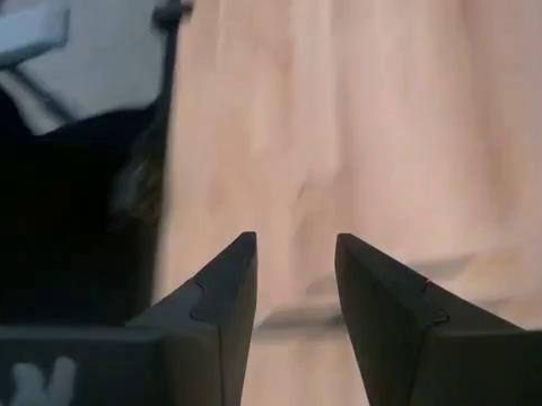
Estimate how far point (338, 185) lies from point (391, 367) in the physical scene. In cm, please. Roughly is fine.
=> 29 cm
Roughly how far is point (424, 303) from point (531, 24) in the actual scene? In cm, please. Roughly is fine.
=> 39 cm
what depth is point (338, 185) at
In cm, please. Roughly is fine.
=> 35 cm
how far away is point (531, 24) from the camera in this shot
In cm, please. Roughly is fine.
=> 34 cm
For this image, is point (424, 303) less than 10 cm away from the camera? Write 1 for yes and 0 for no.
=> 1
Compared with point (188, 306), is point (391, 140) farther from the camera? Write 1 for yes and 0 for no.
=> 1
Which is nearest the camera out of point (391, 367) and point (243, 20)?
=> Point (391, 367)
